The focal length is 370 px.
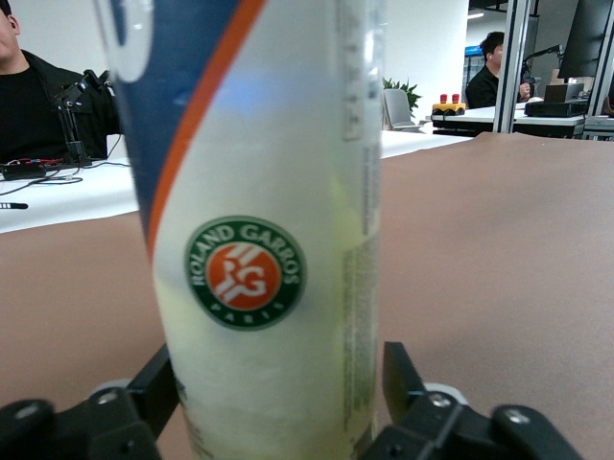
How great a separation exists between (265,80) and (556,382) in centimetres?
22.4

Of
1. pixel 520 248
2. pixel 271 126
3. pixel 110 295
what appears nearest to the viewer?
pixel 271 126

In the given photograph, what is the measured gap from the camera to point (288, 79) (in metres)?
0.075

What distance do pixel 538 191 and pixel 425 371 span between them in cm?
45.6

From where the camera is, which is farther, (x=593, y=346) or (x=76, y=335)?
(x=76, y=335)

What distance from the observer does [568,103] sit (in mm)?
1521

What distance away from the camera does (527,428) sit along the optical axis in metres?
0.087

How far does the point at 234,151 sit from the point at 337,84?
0.026 meters

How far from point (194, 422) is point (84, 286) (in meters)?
0.276

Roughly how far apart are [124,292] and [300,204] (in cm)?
29.0

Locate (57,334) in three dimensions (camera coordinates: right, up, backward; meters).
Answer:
(-0.183, -0.073, -0.267)

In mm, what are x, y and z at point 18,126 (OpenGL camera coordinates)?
(-955, 355, -1210)

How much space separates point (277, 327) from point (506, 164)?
0.767 metres

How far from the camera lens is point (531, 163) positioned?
0.727 m

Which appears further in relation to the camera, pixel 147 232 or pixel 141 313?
pixel 141 313

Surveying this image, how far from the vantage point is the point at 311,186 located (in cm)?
8.3

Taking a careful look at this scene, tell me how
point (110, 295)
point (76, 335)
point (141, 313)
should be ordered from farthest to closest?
1. point (110, 295)
2. point (141, 313)
3. point (76, 335)

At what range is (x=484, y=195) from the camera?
1.803 ft

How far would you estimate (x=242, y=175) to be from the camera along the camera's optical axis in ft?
0.265

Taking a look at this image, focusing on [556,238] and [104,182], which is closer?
[556,238]

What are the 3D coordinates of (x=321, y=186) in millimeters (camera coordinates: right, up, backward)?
(3, 11, -84)

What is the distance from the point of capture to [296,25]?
0.072 m

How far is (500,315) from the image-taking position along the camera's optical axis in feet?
0.868
